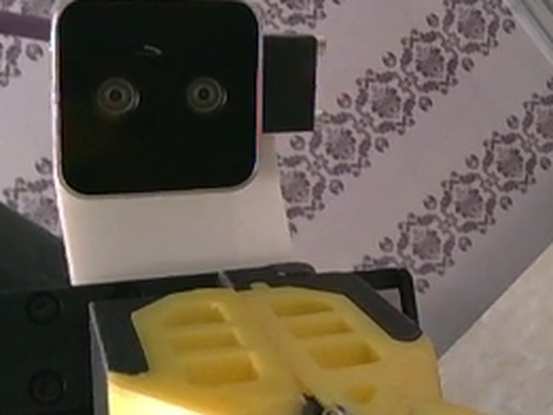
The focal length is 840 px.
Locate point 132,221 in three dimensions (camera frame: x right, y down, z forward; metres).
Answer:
(-0.031, 0.003, 0.186)

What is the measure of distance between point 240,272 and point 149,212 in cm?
2.4

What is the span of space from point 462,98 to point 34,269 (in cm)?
62.9

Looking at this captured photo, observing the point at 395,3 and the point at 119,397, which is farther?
the point at 395,3

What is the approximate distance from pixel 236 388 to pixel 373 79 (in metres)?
0.69

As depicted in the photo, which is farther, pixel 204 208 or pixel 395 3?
pixel 395 3

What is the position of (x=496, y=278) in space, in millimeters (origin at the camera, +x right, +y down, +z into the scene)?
(223, 71, 837)

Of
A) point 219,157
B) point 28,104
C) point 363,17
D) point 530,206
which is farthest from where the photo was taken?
point 530,206

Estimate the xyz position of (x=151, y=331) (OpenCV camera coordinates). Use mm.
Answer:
(-20, 20, 143)

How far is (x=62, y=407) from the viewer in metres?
0.17

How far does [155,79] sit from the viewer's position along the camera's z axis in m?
0.18

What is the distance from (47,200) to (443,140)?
1.222ft

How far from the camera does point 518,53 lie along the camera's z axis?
81.5 centimetres

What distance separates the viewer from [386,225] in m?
0.81

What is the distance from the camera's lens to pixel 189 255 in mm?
191

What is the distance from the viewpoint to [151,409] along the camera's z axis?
0.381 ft

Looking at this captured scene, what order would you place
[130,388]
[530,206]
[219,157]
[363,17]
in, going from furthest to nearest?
1. [530,206]
2. [363,17]
3. [219,157]
4. [130,388]

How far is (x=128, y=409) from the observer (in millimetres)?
119

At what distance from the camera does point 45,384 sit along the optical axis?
171mm

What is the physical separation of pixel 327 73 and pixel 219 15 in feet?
2.01

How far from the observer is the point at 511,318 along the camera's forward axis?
736 millimetres

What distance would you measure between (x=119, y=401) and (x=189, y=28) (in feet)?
0.28

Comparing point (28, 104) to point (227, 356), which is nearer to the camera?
point (227, 356)
